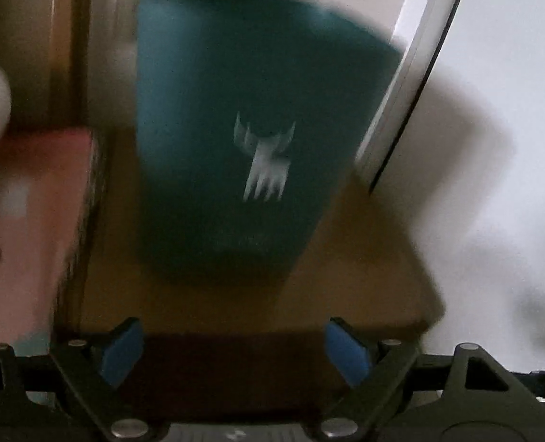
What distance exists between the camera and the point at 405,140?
2.086 ft

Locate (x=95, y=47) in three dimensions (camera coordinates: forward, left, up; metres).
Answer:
(0.460, 0.263, 0.274)

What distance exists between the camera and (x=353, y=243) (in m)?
0.503

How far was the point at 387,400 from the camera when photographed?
69mm

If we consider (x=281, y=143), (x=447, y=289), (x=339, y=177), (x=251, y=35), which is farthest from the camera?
(x=447, y=289)

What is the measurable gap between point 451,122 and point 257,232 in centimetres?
39.8

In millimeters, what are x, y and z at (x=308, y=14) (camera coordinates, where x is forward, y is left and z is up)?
(373, -48, 243)

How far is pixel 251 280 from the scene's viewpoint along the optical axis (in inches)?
15.91

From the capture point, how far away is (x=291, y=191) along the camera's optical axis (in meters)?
0.309

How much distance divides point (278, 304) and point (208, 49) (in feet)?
0.930

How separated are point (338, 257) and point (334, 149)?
0.222 meters

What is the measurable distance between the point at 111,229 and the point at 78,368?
358 millimetres

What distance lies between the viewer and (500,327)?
1.342ft

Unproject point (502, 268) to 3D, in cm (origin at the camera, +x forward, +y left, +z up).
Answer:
(42.0, -32.0, -6.0)

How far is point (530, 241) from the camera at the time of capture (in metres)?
0.378

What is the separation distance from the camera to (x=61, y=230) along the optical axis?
0.364m

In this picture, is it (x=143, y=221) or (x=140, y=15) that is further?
(x=143, y=221)

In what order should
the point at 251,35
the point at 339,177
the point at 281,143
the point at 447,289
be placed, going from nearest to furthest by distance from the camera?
the point at 251,35 < the point at 281,143 < the point at 339,177 < the point at 447,289

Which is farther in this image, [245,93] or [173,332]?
[173,332]

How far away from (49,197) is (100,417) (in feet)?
1.339

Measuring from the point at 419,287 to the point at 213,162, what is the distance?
0.363 metres

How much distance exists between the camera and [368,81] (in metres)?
0.234

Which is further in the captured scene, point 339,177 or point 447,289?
point 447,289
